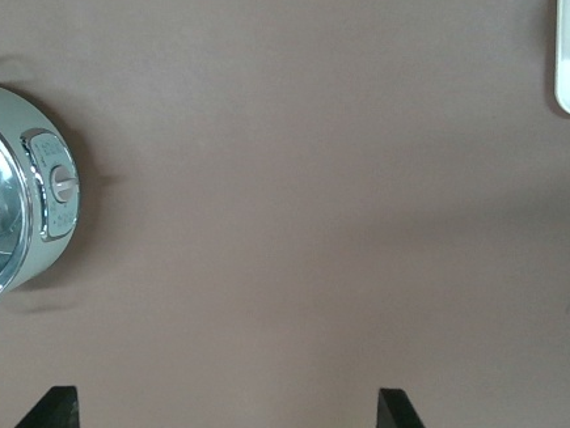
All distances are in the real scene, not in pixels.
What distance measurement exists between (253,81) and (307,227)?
0.609 ft

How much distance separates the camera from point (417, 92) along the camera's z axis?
595 millimetres

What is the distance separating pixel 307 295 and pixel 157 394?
0.252 m

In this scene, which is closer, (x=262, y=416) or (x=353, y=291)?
(x=353, y=291)

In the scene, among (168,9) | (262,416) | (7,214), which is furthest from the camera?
(262,416)

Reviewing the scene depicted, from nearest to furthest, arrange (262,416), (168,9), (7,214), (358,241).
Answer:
(7,214) < (168,9) < (358,241) < (262,416)

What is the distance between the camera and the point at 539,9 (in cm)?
57.4

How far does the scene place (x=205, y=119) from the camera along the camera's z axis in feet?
1.986

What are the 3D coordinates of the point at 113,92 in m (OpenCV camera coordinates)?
(-0.206, -0.146, 0.600)

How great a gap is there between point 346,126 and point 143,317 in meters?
0.358

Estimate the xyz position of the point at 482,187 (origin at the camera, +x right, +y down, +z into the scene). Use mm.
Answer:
(235, -31, 616)

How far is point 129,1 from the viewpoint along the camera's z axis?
0.579 metres

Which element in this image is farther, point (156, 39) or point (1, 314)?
point (1, 314)

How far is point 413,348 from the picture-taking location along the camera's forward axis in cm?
66.2

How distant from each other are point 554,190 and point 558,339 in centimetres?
19.4

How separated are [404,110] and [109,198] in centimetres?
37.3

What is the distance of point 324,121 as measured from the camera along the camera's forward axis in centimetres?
60.3

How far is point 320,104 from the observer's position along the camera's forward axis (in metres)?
0.599

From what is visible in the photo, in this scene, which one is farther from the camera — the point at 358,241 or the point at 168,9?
the point at 358,241

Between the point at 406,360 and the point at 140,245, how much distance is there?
375mm

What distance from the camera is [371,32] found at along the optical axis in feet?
1.908

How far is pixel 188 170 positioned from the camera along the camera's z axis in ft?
2.029

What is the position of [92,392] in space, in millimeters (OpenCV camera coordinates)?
(-268, 248, 687)
